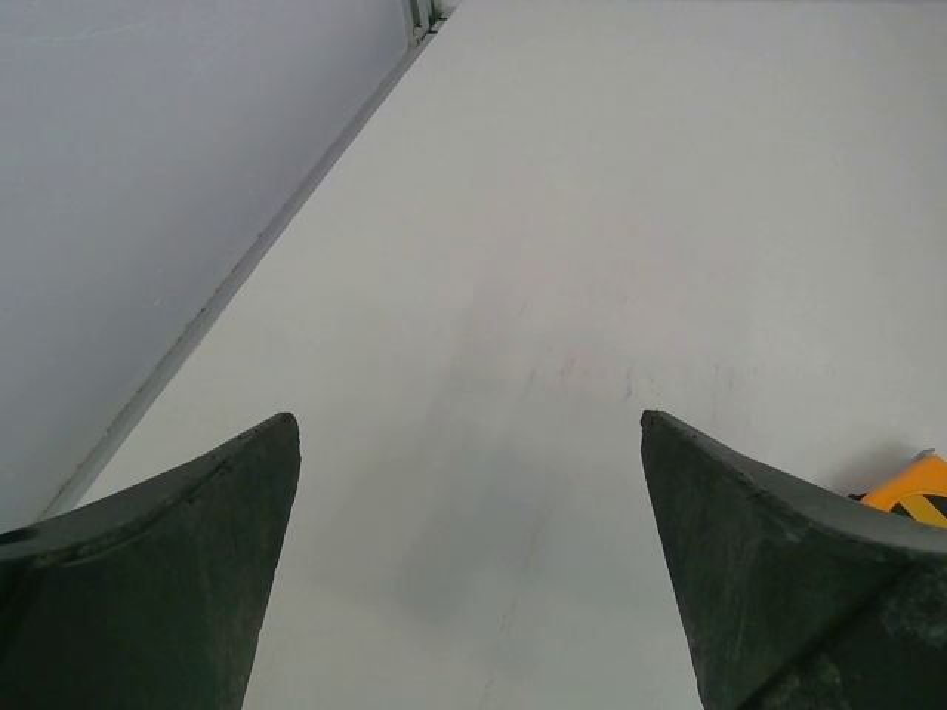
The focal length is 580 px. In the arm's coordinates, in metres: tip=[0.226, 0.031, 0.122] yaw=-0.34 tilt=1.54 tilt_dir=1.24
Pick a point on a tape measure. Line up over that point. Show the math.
Tape measure: pixel (910, 488)
Going straight down, the gripper lands at: (507, 567)
Offset right in the image ≈ 0.156 m
Offset up in the image ≈ 0.015 m
Image right, in the arm's axes = (cos(yaw), sin(yaw)) = (cos(-0.34), sin(-0.34)) = (0.943, -0.333)
Image up, in the arm's axes = (-sin(yaw), cos(yaw)) = (0.333, 0.943)
Move = offset right × image right + offset up × image up = 0.156 × (0.943, -0.333) + 0.015 × (0.333, 0.943) = (0.152, -0.038) m
Goal = tip + move = (0.226, 0.031) + (0.152, -0.038) = (0.378, -0.007) m
Length of the move = √(0.152² + (-0.038)²) = 0.157 m
Already lined up (within 0.02 m)? 0.157 ≥ 0.02, so no
